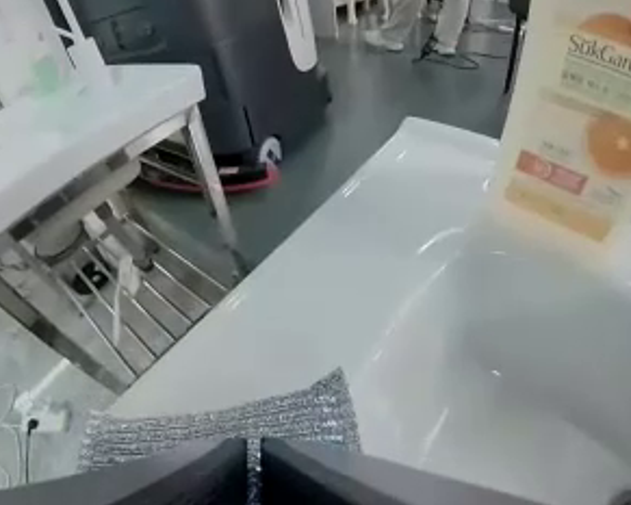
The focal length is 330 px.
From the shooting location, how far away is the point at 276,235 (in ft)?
3.023

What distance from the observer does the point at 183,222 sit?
1.018 meters

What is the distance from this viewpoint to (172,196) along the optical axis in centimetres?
110.4

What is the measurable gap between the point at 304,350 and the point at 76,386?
1263 millimetres

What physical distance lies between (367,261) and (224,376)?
116 mm

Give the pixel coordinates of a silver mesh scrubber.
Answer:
(213, 423)

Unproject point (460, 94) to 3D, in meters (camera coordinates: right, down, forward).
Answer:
(0.760, -0.807, 1.583)

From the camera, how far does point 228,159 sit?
99.1 cm

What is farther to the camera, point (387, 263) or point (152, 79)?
point (152, 79)

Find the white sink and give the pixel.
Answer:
(582,365)

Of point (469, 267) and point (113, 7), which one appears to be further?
point (113, 7)

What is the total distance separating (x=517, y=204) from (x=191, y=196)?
106.9 cm

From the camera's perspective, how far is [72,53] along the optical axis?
490 millimetres

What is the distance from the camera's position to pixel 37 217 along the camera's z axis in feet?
1.186

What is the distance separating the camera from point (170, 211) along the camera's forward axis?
1.056m

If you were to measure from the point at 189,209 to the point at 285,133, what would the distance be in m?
0.424

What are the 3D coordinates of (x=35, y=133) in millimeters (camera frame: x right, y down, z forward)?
(-567, -263, 510)

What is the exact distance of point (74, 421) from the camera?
884mm

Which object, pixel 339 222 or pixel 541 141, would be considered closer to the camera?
pixel 541 141
